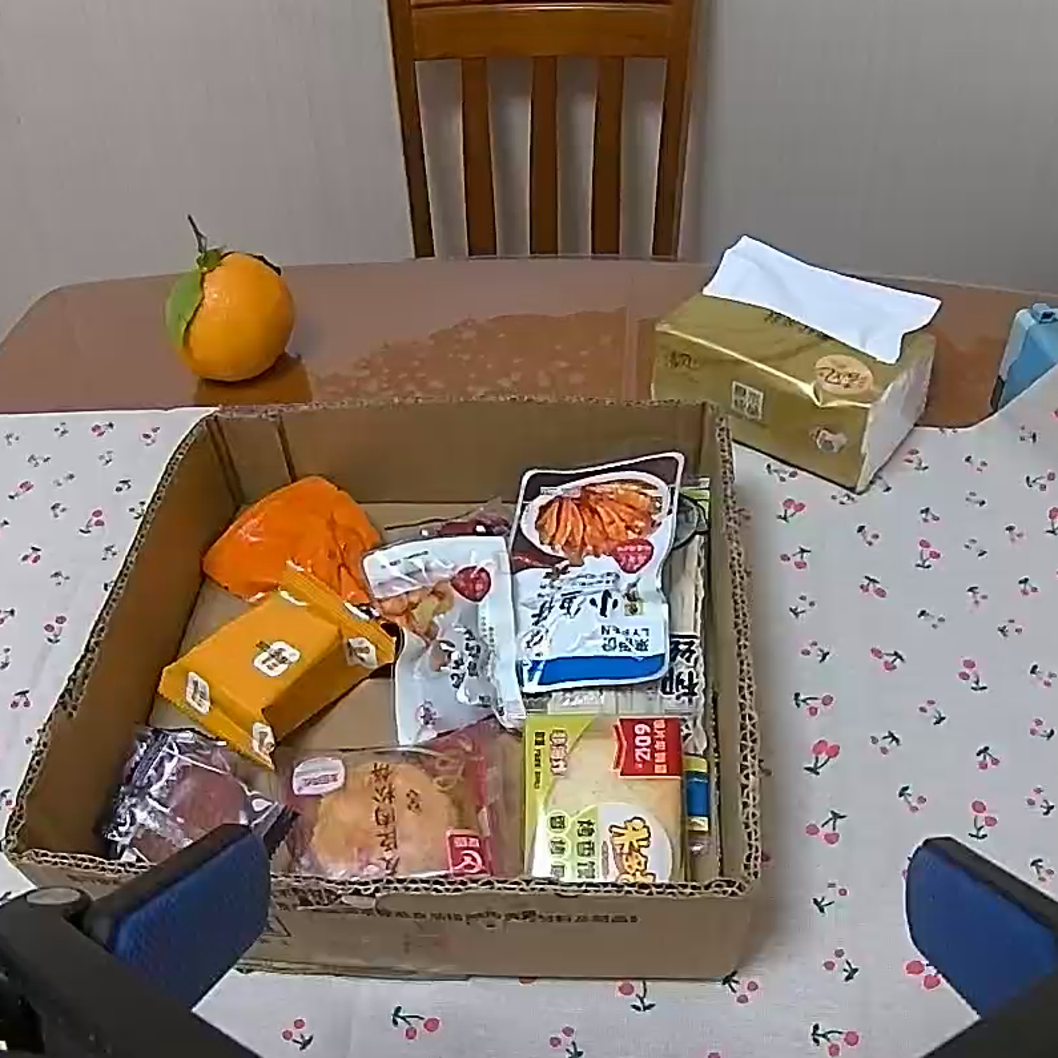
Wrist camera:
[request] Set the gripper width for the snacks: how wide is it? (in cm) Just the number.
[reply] 4.8
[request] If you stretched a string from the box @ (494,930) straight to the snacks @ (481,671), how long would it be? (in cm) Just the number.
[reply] 12.0
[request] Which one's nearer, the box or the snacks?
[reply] box
